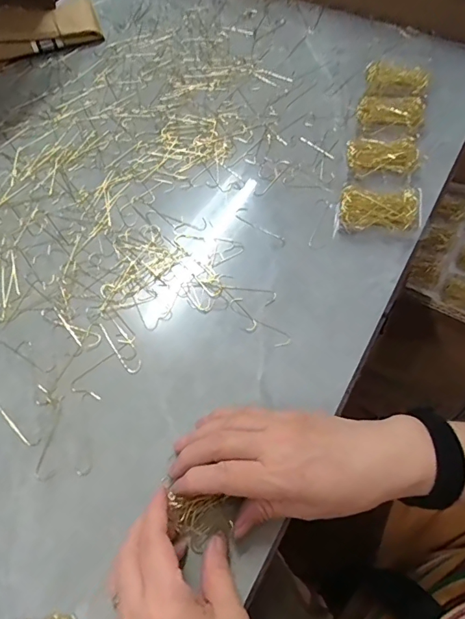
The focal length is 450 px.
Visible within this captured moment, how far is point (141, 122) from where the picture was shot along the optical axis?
531 millimetres

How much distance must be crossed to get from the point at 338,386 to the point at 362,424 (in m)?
0.046

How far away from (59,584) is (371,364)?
552mm

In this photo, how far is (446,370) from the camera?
1.965 feet

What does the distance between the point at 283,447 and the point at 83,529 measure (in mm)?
157

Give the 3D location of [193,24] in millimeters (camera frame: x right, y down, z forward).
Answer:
(-55, -408, 638)

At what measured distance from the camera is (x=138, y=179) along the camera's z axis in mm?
486

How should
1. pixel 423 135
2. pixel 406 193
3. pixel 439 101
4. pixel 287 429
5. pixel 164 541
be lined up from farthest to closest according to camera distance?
pixel 439 101
pixel 423 135
pixel 406 193
pixel 287 429
pixel 164 541

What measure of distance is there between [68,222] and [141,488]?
0.903 feet

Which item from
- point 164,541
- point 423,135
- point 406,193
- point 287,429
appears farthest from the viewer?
point 423,135

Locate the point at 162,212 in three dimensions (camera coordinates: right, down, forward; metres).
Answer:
(-0.072, -0.100, 0.461)

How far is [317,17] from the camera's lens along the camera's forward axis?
0.641 metres

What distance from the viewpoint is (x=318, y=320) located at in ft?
1.294

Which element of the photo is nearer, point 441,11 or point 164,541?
point 164,541

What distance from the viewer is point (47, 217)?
462mm

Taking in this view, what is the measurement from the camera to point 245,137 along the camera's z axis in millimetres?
515

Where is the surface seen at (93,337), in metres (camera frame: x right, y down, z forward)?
(-0.122, 0.025, 0.392)

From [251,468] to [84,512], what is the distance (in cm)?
13.2

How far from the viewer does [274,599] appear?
0.901 meters

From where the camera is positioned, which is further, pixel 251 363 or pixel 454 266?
pixel 454 266

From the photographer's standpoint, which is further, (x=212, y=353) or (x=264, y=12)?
(x=264, y=12)

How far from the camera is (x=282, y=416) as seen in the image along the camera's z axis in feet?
1.052

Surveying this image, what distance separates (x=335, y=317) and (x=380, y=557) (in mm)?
289
